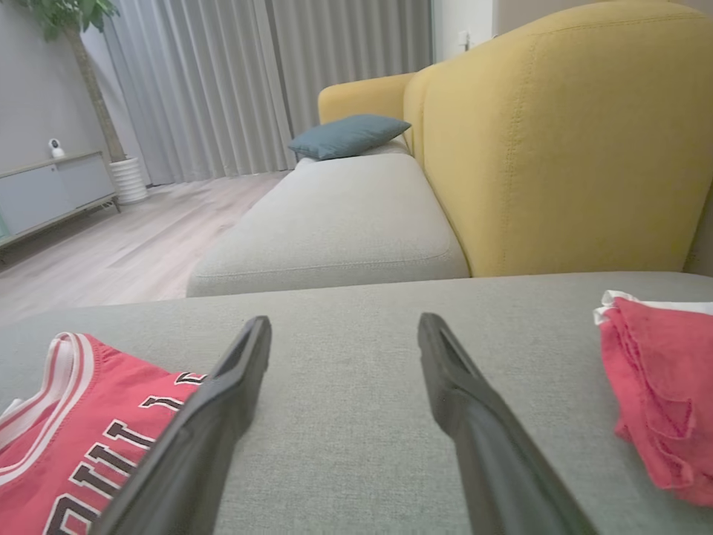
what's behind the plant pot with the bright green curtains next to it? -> the curtains aren't bright green, they're grey, and the pot stands in front of the wall near them.
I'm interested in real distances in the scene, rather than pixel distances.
How distant is the spot at pixel x=627, y=273 from the spot at pixel x=336, y=104? No need to be exact. Use a full sentence. -> Between the spot at pixel x=336, y=104 and the spot at pixel x=627, y=273, the distance is 2631 mm.
What's the z-distance of the spot at pixel x=409, y=466 from the camera? No need to be exact. Use a full sentence. -> The camera is separated from the spot at pixel x=409, y=466 by 236 mm.
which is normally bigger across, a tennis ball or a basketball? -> a basketball is much bigger across than a tennis ball.
is the potted plant at pixel x=87, y=73 further away than 1900 mm from cam -> yes
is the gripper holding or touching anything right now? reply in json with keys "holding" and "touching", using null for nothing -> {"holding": null, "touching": null}
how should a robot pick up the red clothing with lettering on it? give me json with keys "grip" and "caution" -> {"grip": "pinch a fold of the fabric gently between the fingers", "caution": "lift slowly so it doesn't snag or drag"}
